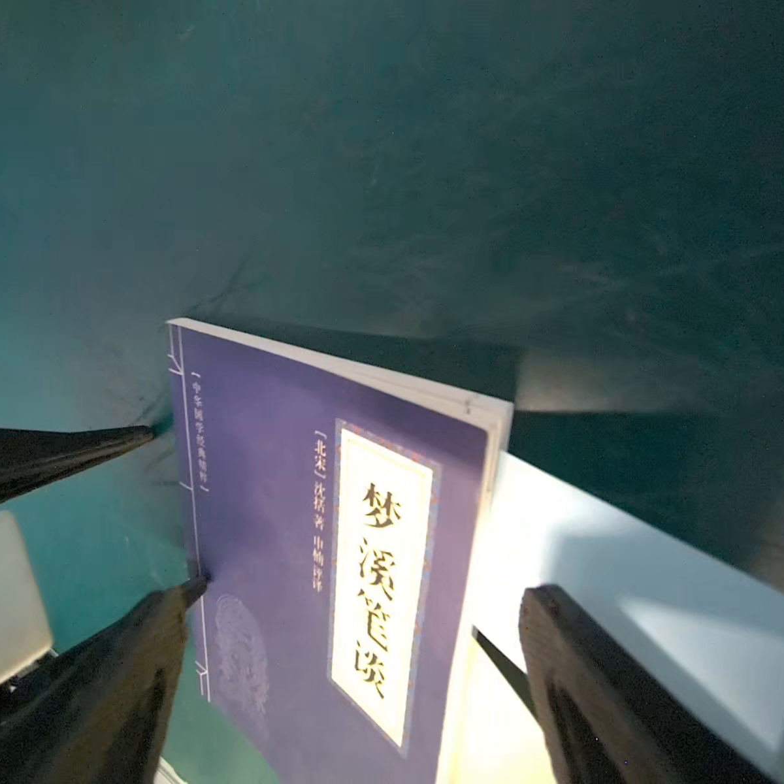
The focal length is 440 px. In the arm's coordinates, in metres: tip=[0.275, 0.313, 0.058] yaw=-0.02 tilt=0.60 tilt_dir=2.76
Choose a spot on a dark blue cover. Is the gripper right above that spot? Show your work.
Dark blue cover: pixel (257, 401)
Spot straight below the gripper: (415, 536)
Error right in the image: about -0.061 m
Error up in the image: about 0.027 m
Image right, in the arm's axes = (cos(yaw), sin(yaw)) = (cos(-0.02), sin(-0.02)) = (1.000, -0.020)
Image up, in the arm's axes = (-sin(yaw), cos(yaw)) = (0.020, 1.000)
Move = error right * image right + error up * image up = -0.061 * (1.000, -0.020) + 0.027 * (0.020, 1.000) = (-0.060, 0.028) m
New position = tip + move = (0.275, 0.313) + (-0.060, 0.028) = (0.215, 0.341) m
Distance to move = sqrt((-0.060)^2 + 0.028^2) = 0.066 m
Lined up (within 0.02 m)? 0.066 >= 0.02, so no
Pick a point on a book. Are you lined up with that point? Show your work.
Book: pixel (340, 458)
Spot straight below the gripper: (415, 536)
Error right in the image: about -0.026 m
Error up in the image: about 0.016 m
Image right, in the arm's axes = (cos(yaw), sin(yaw)) = (cos(-0.02), sin(-0.02)) = (1.000, -0.020)
Image up, in the arm's axes = (-sin(yaw), cos(yaw)) = (0.020, 1.000)
Move = error right * image right + error up * image up = -0.026 * (1.000, -0.020) + 0.016 * (0.020, 1.000) = (-0.026, 0.017) m
New position = tip + move = (0.275, 0.313) + (-0.026, 0.017) = (0.249, 0.330) m
Distance to move = sqrt((-0.026)^2 + 0.017^2) = 0.031 m
Lined up (within 0.02 m)? 0.031 >= 0.02, so no
